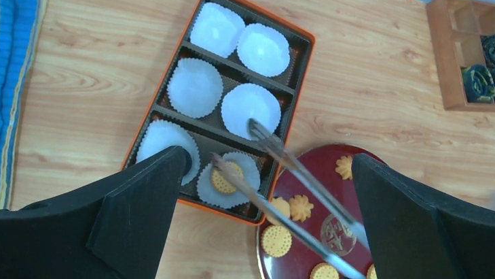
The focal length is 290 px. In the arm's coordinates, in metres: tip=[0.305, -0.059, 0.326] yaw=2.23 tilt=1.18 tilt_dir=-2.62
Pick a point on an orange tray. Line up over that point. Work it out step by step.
Orange tray: pixel (215, 141)
Spot straight below the gripper: (200, 185)
Error right in the image ≈ 0.018 m
Error up in the image ≈ 0.067 m
Image right, in the arm's axes = (cos(yaw), sin(yaw)) = (cos(2.23), sin(2.23)) = (-0.612, 0.790)
Image up, in the arm's axes = (-sin(yaw), cos(yaw)) = (-0.790, -0.612)
Move = error right × image right + error up × image up = 0.018 × (-0.612, 0.790) + 0.067 × (-0.790, -0.612) = (-0.064, -0.027) m
Goal = tip + move = (0.305, -0.059) + (-0.064, -0.027) = (0.241, -0.086) m
Length of the move = √((-0.064)² + (-0.027)²) = 0.069 m
Lined up before moving (within 0.02 m)? 0.069 ≥ 0.02, so no
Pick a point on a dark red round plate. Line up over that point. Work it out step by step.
Dark red round plate: pixel (291, 267)
Spot straight below the gripper: (200, 185)
Error right in the image ≈ 0.150 m
Error up in the image ≈ -0.116 m
Image right, in the arm's axes = (cos(yaw), sin(yaw)) = (cos(2.23), sin(2.23)) = (-0.612, 0.790)
Image up, in the arm's axes = (-sin(yaw), cos(yaw)) = (-0.790, -0.612)
Move = error right × image right + error up × image up = 0.150 × (-0.612, 0.790) + (-0.116) × (-0.790, -0.612) = (0.000, 0.189) m
Goal = tip + move = (0.305, -0.059) + (0.000, 0.189) = (0.305, 0.130) m
Length of the move = √(0.000² + 0.189²) = 0.189 m
Lined up before moving (within 0.02 m)? 0.189 ≥ 0.02, so no
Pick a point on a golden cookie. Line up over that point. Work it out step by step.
Golden cookie: pixel (276, 236)
Spot straight below the gripper: (200, 185)
Error right in the image ≈ 0.120 m
Error up in the image ≈ -0.070 m
Image right, in the arm's axes = (cos(yaw), sin(yaw)) = (cos(2.23), sin(2.23)) = (-0.612, 0.790)
Image up, in the arm's axes = (-sin(yaw), cos(yaw)) = (-0.790, -0.612)
Move = error right × image right + error up × image up = 0.120 × (-0.612, 0.790) + (-0.070) × (-0.790, -0.612) = (-0.018, 0.138) m
Goal = tip + move = (0.305, -0.059) + (-0.018, 0.138) = (0.287, 0.079) m
Length of the move = √((-0.018)² + 0.138²) = 0.139 m
Lined up before moving (within 0.02 m)? 0.139 ≥ 0.02, so no
